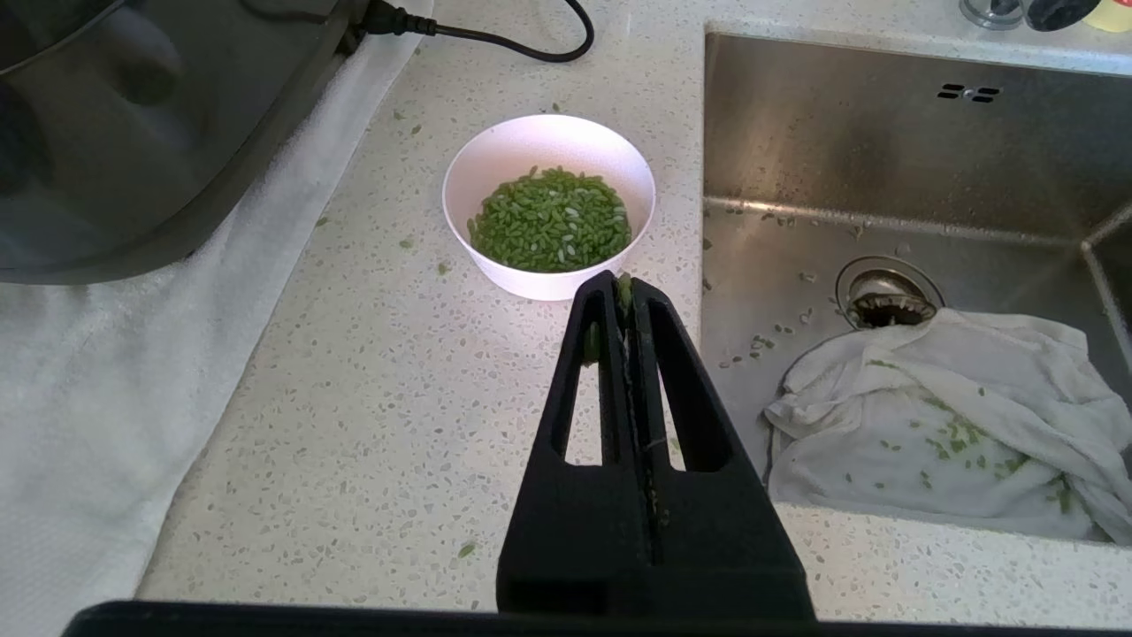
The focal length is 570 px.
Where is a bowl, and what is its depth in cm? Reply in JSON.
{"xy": [540, 140], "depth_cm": 37.5}
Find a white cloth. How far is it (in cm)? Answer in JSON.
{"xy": [952, 417], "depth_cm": 51.7}
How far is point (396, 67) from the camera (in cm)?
46.1
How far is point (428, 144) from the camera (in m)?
0.425
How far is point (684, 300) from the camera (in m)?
0.358
